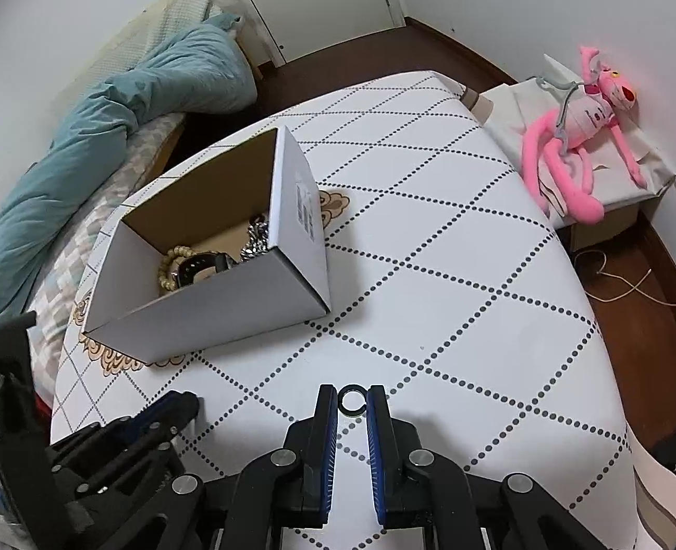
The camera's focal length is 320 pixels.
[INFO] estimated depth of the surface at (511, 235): 18.5 centimeters
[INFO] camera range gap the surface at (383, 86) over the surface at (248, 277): 18.4 centimeters
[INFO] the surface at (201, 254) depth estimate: 23.6 centimeters
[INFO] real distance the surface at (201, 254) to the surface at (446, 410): 20.4 centimeters
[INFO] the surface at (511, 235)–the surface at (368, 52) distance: 185.2 centimeters
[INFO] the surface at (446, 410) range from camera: 14.7 centimeters
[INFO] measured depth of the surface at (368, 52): 153.5 centimeters
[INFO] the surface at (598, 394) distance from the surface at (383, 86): 37.7 centimeters
